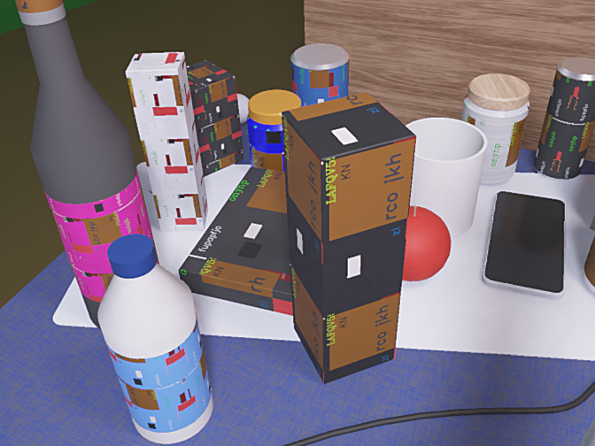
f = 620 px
**Question:** I'd like the distance from the camera to the box at (246,247).
A: 61.6 cm B: 31.5 cm
**Answer:** A

**Question:** What's the camera depth reading for the bottle at (81,155)?
A: 8.3 cm B: 25.8 cm C: 14.6 cm D: 45.6 cm
**Answer:** D

**Question:** Which has more distance from the camera: the surface at (543,427) or the can at (570,117)?
A: the can at (570,117) B: the surface at (543,427)
**Answer:** A

**Question:** the depth at the surface at (369,38)?
A: 381.2 cm B: 205.7 cm C: 111.0 cm
**Answer:** C

**Question:** Quick one: depth of the surface at (430,250)?
A: 152.4 cm B: 93.2 cm C: 34.8 cm D: 56.9 cm
**Answer:** D

